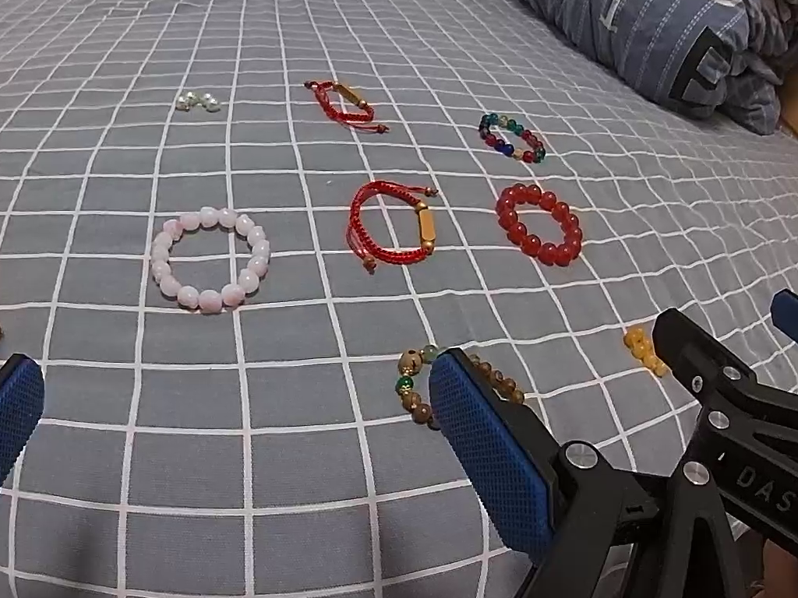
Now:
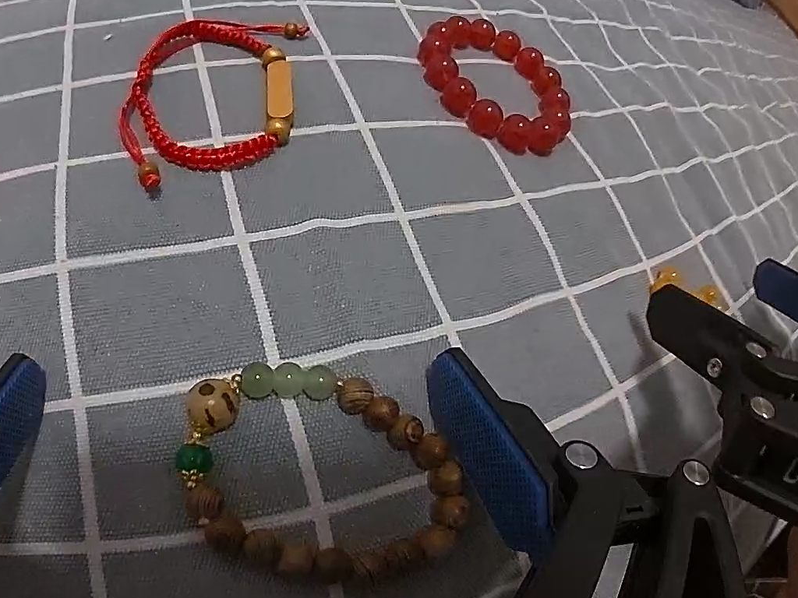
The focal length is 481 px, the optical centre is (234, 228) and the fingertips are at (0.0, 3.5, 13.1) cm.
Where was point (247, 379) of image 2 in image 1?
[427, 352]
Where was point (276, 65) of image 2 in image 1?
[423, 211]
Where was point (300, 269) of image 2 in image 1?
[443, 311]
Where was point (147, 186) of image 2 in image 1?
[368, 269]
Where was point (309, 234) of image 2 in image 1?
[446, 296]
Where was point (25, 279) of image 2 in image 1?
[309, 305]
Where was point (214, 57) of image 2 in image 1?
[389, 203]
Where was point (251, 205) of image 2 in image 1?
[417, 281]
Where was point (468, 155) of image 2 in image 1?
[521, 265]
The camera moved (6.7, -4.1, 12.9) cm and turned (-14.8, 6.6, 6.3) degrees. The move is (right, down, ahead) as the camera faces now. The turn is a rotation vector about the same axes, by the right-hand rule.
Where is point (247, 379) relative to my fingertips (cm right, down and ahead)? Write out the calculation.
Match in image 1: (427, 352)
Lens distortion: large, but it mostly cancels out here
Without the rotation = (427, 352) rotated by (14.8, -6.6, -6.3) degrees = (366, 206)
Parallax in y = 206 - 379 = -173 px
Pixels from centre = 206 - 228 = -22 px
Depth = (focal length × move down - pixels from centre × move ahead) / parallax = (481 × (-4.1) - (-22) × 12.9) / (-173) = (-1972.1 - (-283.8)) / (-173) = -1688.3 / (-173) = 9.8 cm
Right of the camera = (x - centre x) × depth / focal length = (247 - 234) × 9.8 / 481 = 0.3 cm
Down from the camera = (y - centre y) × depth / focal length = (379 - 228) × 9.8 / 481 = 3.1 cm
Offset = (right, down, depth) - fingertips = (0.3, 3.1, 9.8) - (0.0, 3.5, 13.1) = (0.3, -0.4, -3.3) cm
Between the fingers? maybe
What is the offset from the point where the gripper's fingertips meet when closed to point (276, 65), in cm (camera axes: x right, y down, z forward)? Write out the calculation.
Match in image 1: (423, 211)
Lens distortion: too large to triangulate
Depth by eye ≈ 15.9 cm
Right of the camera ≈ 1.4 cm
Down from the camera ≈ -5.6 cm
Offset = (right, down, depth) - fingertips = (1.4, -5.6, 15.9) - (0.0, 3.5, 13.1) = (1.4, -9.1, 2.8) cm
Between the fingers? no
